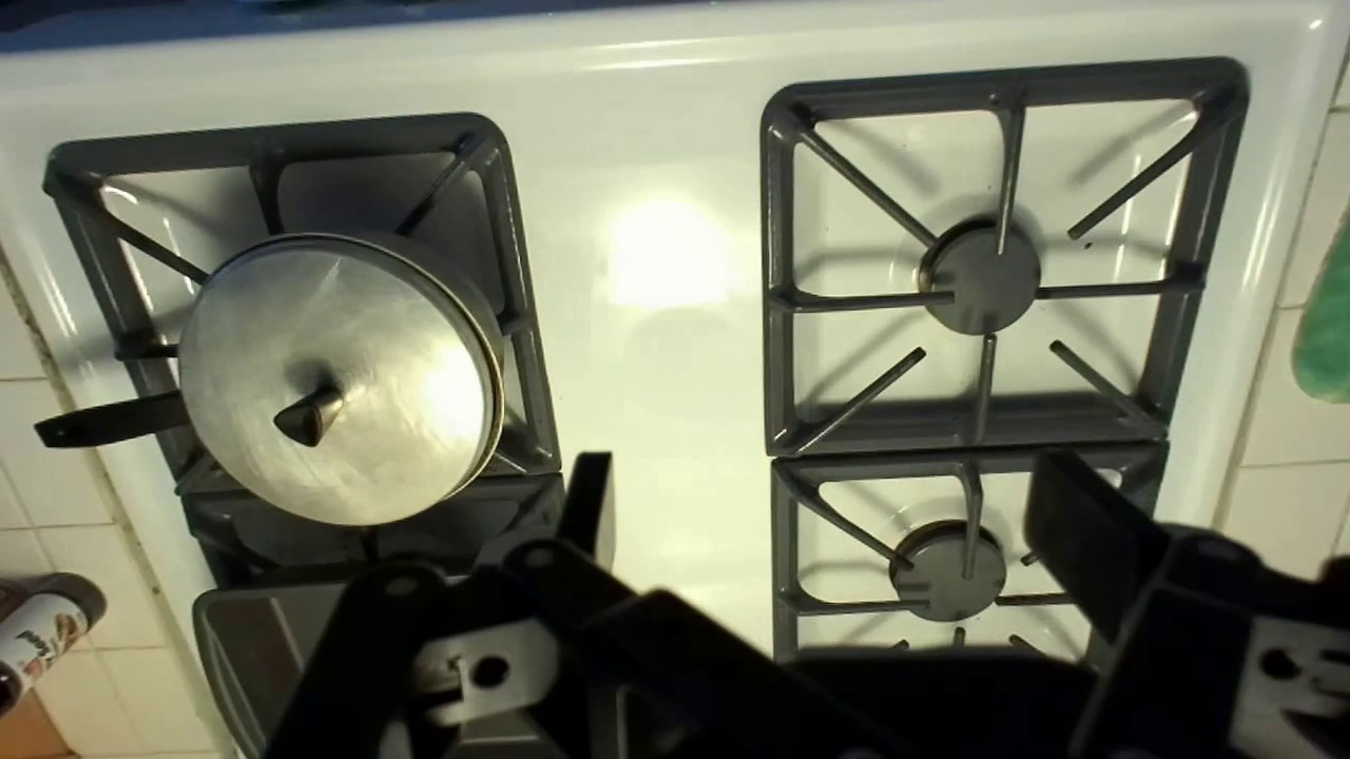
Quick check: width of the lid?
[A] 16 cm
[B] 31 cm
A
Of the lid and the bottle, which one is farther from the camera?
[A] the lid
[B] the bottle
B
